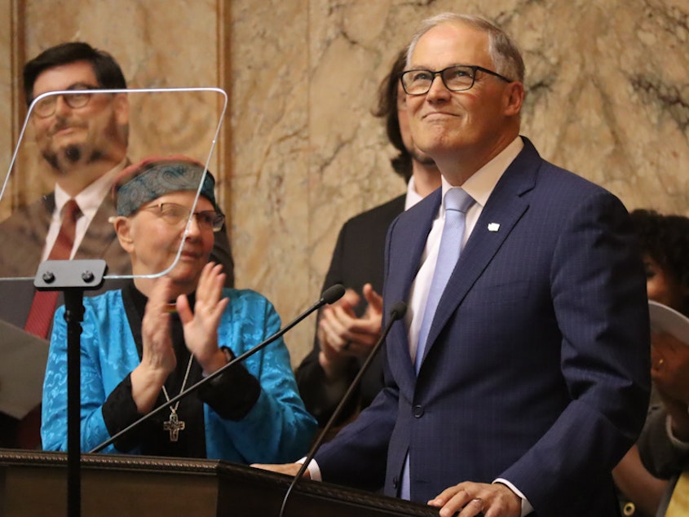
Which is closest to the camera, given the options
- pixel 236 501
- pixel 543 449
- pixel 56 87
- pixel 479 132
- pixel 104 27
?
pixel 236 501

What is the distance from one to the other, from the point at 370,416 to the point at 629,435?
3.71 ft

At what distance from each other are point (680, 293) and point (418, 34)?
7.87 feet

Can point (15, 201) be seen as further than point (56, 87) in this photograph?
No

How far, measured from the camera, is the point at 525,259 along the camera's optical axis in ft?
16.4

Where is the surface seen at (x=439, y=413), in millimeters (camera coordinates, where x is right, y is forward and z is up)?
(220, 5105, -356)

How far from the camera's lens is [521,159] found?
215 inches

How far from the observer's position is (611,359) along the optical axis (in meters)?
4.66

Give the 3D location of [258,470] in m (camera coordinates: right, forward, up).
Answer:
(-0.15, 3.91, -0.38)

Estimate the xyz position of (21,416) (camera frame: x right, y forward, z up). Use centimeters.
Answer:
(-110, 751, -54)

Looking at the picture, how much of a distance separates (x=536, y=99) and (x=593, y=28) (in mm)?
378

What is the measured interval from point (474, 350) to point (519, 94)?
892 mm

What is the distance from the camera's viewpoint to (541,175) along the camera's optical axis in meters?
5.33

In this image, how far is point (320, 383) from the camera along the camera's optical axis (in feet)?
27.9

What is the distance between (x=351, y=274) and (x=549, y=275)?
386cm

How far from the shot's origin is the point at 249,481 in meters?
3.90

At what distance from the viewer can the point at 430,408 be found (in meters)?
5.14

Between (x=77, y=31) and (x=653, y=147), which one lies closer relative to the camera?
(x=653, y=147)

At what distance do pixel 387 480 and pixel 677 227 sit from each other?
10.2ft

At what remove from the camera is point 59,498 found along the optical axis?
4203 mm

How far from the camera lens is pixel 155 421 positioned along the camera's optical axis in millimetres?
6379

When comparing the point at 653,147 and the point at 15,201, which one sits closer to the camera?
the point at 15,201

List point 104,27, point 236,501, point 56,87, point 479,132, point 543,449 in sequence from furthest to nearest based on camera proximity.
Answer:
point 104,27 > point 56,87 > point 479,132 > point 543,449 > point 236,501
